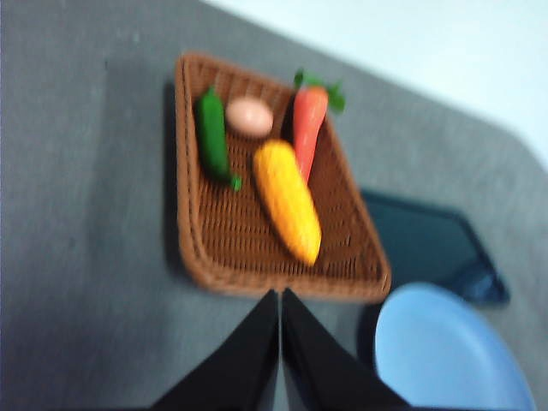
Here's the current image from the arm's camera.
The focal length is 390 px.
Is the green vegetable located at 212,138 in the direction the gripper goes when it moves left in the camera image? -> yes
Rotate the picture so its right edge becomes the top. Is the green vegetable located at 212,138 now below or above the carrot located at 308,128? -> below
